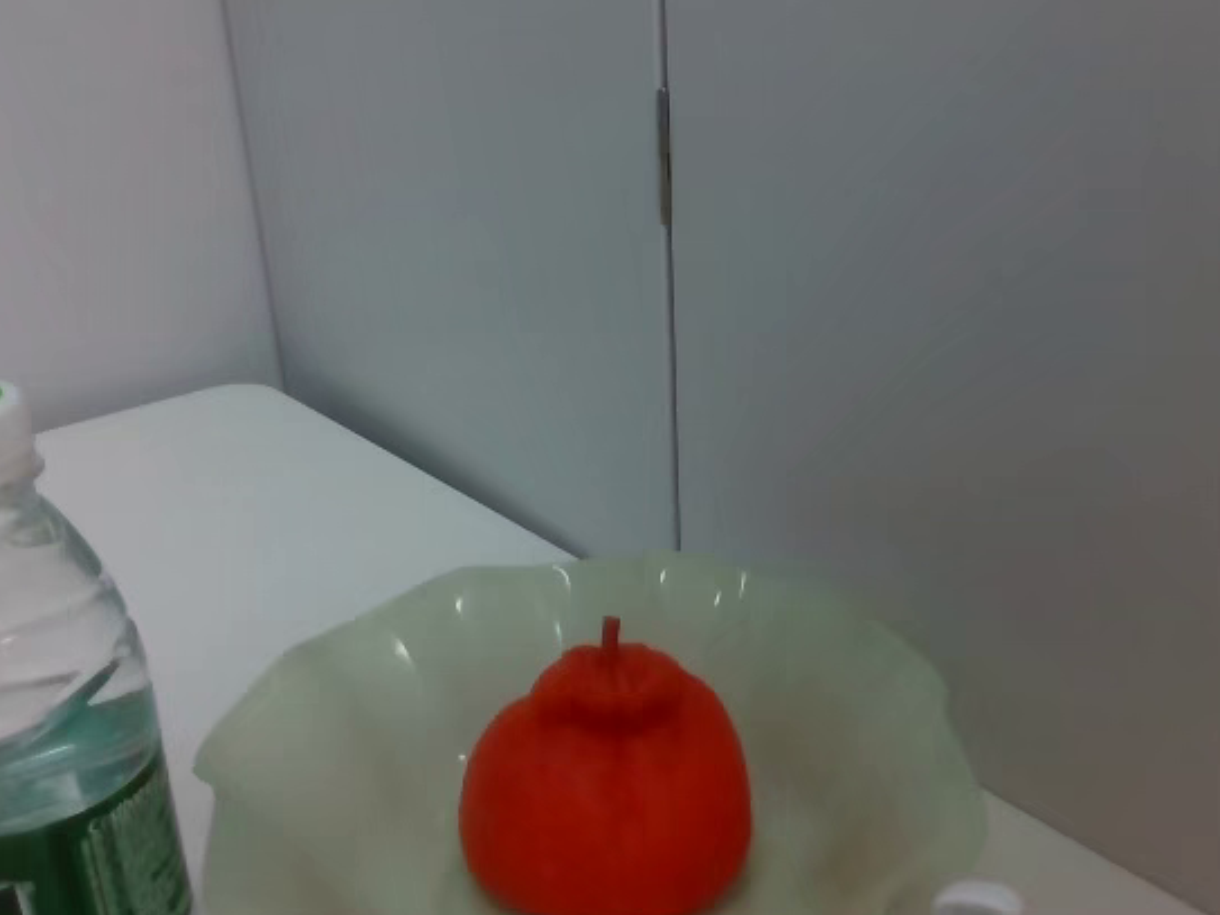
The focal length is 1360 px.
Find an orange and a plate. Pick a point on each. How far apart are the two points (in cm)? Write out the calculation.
Orange: pixel (603, 785), depth ≈ 37.9 cm
Plate: pixel (913, 740), depth ≈ 40.1 cm
Difference in the image plane ≈ 9.1 cm
Depth difference = 40.1 - 37.9 = 2.2 cm
Straight-line distance = √(difference in the image plane² + depth difference²) = √(9.1² + 2.2²) = 9.4 cm
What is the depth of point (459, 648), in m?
0.47
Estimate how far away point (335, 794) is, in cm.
41.5
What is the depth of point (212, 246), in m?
0.81
